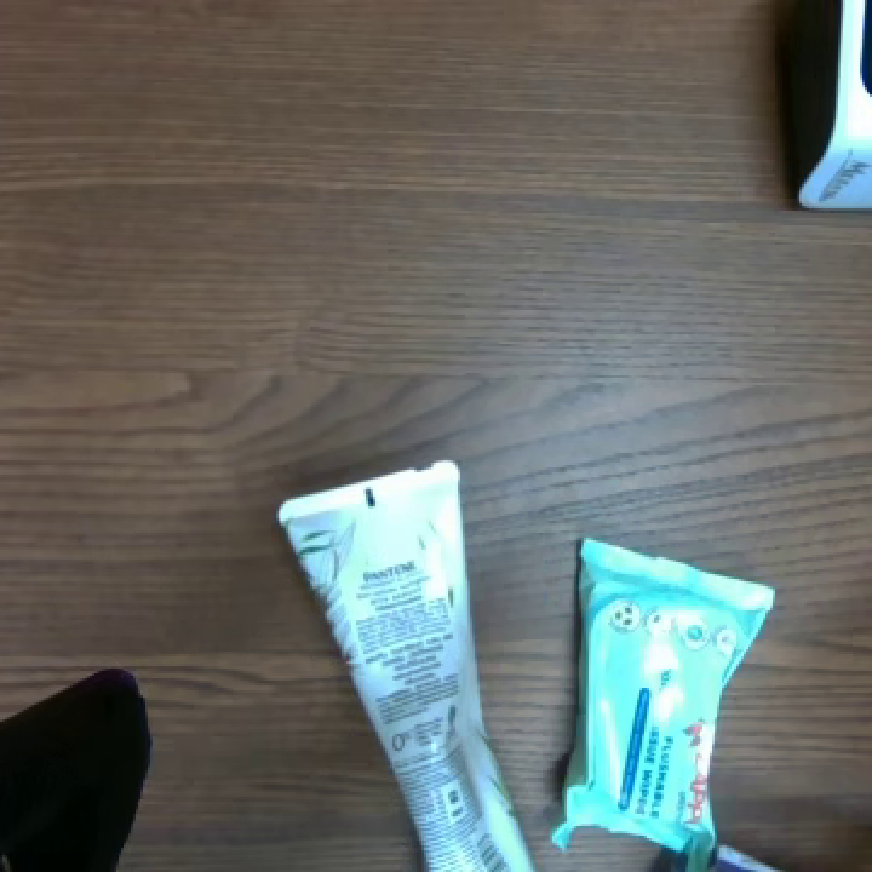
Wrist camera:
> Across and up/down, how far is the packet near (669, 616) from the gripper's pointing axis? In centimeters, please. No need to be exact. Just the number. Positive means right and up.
(+5, -13)
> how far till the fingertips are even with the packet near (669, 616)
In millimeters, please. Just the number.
178
